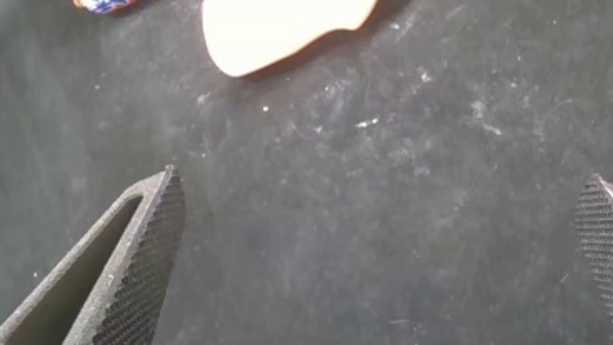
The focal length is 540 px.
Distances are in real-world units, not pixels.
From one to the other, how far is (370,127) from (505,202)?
0.251 ft

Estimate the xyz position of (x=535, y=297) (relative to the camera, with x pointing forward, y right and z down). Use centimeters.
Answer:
(20.3, 9.0, 4.9)

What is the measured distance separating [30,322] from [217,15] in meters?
0.24

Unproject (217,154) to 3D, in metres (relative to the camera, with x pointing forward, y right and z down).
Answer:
(0.302, -0.048, -0.010)

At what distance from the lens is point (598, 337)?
7.41 inches

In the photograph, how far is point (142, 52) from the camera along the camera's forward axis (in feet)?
1.20

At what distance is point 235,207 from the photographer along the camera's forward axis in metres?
0.28

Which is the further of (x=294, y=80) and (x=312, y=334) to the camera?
(x=294, y=80)

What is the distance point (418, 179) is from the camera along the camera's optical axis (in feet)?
0.81

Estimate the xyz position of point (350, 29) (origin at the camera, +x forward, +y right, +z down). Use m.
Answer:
(0.290, 0.024, -0.075)

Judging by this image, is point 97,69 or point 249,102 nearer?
point 249,102

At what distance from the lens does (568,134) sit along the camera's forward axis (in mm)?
225

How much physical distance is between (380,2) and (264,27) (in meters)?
0.06

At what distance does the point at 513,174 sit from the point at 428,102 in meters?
0.06

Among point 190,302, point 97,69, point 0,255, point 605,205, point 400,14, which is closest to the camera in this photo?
point 605,205

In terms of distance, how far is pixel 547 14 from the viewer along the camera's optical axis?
253 millimetres

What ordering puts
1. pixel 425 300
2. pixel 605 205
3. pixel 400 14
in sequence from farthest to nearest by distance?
pixel 400 14 → pixel 425 300 → pixel 605 205

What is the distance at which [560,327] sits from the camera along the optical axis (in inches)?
7.68

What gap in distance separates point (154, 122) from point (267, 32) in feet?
0.30

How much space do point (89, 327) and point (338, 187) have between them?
0.18 meters

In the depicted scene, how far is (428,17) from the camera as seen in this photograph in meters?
0.28

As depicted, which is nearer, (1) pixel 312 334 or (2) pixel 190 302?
(1) pixel 312 334

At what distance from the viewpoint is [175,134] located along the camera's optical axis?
0.32 m
